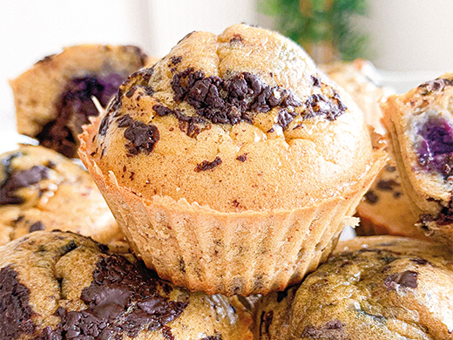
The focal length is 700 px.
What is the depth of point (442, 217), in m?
0.175
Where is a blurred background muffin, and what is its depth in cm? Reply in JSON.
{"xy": [70, 91], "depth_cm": 24.6}
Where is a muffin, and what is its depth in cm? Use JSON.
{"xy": [231, 163], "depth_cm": 15.5}
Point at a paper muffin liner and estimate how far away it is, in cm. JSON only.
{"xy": [228, 234], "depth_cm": 15.7}
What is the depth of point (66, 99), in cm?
24.8
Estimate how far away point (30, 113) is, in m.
0.249
